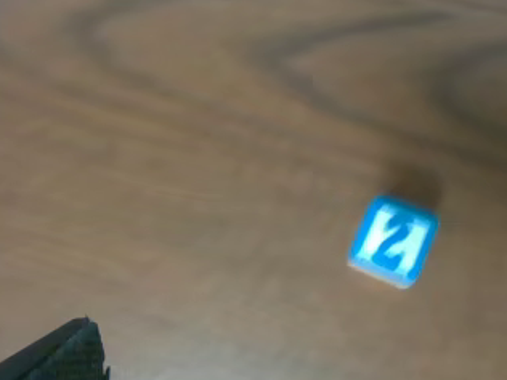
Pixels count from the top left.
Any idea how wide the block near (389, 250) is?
approximately 30 millimeters
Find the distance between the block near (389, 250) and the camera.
approximately 221 millimeters
